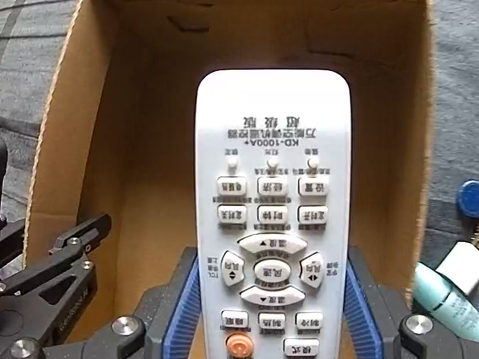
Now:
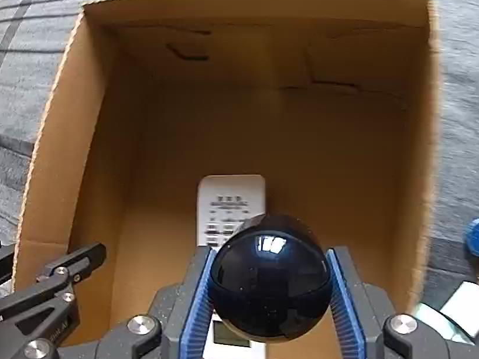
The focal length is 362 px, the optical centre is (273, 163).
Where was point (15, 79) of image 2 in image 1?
[19, 64]
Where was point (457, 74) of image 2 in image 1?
[445, 43]
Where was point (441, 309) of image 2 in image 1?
[436, 268]
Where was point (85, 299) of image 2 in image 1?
[100, 268]
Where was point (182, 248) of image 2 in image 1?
[183, 217]
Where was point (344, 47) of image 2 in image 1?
[335, 18]
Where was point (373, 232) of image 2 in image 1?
[368, 193]
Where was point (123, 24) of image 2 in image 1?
out of view
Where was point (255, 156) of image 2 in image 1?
hidden
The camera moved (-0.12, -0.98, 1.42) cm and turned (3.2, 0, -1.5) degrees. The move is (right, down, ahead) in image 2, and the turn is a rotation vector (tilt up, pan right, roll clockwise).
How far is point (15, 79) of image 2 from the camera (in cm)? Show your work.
Same point in image 1: (19, 64)
Lens distortion: too large to triangulate
Estimated depth ≈ 34.8 cm
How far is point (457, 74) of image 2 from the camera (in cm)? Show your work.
Same point in image 1: (445, 43)
Lens distortion: too large to triangulate
Estimated depth ≈ 25.3 cm
